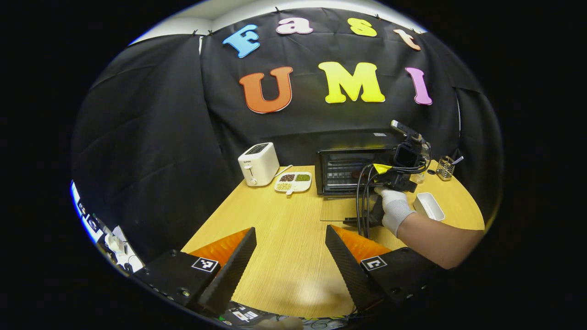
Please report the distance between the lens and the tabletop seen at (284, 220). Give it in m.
Around 0.421 metres.

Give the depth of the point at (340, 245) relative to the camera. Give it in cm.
Looks like 10.2 centimetres.

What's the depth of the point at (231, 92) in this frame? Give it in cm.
The depth is 64.6 centimetres.

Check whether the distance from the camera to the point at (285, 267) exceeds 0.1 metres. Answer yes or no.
yes

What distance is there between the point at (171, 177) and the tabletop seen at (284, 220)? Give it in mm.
Around 587 millimetres.

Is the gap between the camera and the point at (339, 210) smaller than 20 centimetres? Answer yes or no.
no

